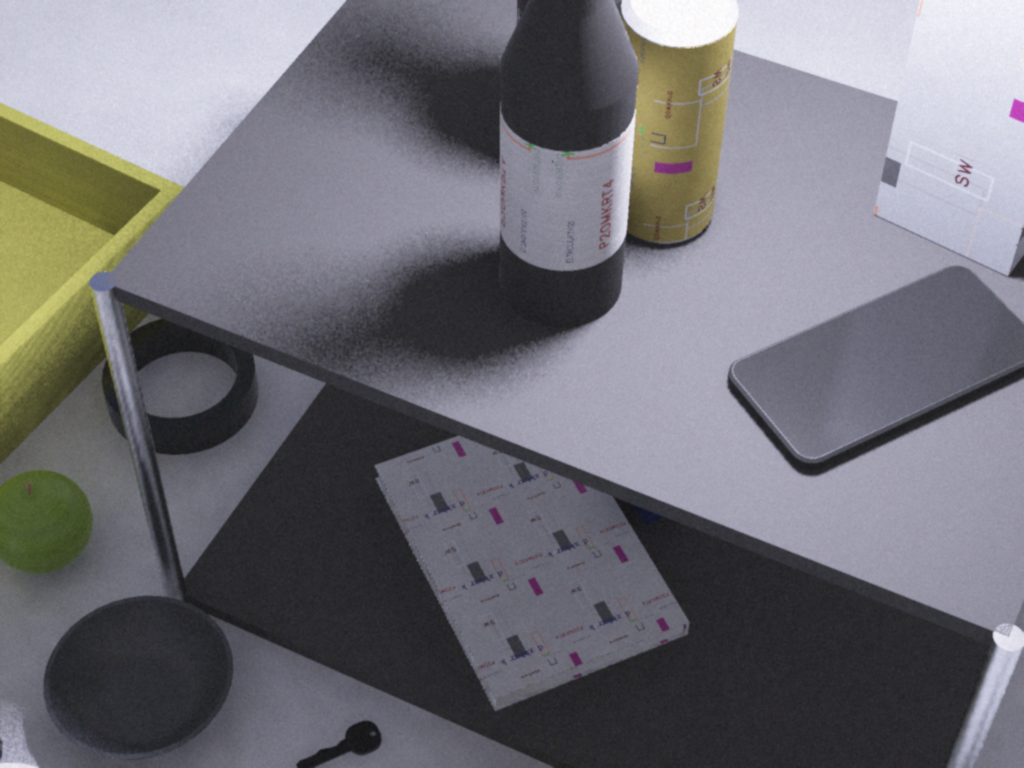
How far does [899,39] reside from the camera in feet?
4.85

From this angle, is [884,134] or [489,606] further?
[489,606]

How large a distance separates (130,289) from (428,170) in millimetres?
166

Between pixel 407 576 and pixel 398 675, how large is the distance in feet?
0.23

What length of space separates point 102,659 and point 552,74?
0.50 metres

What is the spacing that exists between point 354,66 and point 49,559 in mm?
348

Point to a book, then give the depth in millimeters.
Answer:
[527, 567], 1127 millimeters

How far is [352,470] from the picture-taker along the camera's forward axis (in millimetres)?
1191

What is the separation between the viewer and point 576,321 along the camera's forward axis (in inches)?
35.57

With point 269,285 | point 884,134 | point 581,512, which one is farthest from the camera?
point 581,512

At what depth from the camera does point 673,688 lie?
1091 millimetres

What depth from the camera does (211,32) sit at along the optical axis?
1.48m

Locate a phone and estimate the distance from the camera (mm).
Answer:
(880, 366), 881 mm

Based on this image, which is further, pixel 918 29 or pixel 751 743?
pixel 751 743

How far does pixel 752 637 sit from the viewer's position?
1.11 m

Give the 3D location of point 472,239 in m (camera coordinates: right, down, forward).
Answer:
(-0.020, -0.072, 0.943)

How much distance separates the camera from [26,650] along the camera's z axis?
3.664 feet

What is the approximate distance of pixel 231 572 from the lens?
1.14 meters

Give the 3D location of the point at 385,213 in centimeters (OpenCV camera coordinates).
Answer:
(-6.4, -8.6, 95.4)
